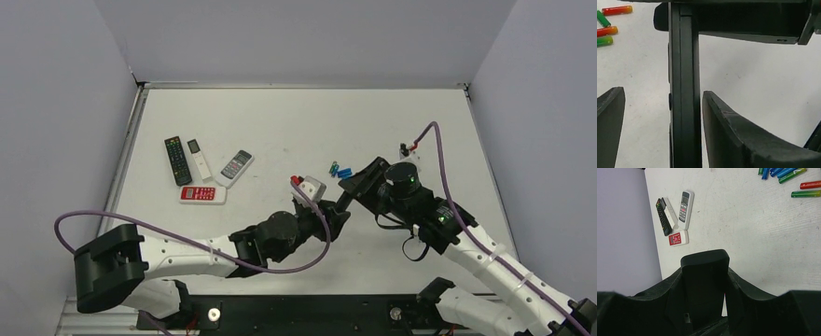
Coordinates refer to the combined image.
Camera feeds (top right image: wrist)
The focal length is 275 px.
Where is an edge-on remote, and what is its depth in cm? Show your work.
Location: (685, 124)
Edges: (670, 116), (700, 115)
Span in the image = √((700 - 670)² + (116 - 115)²) = 30 px
Actual span ≈ 1.2 cm
Distance = focal length · actual span / span in the image = 275 · 1.2 / 30 = 11.0 cm
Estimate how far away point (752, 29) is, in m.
0.143
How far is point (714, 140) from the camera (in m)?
0.113
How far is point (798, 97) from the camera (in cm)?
42.1
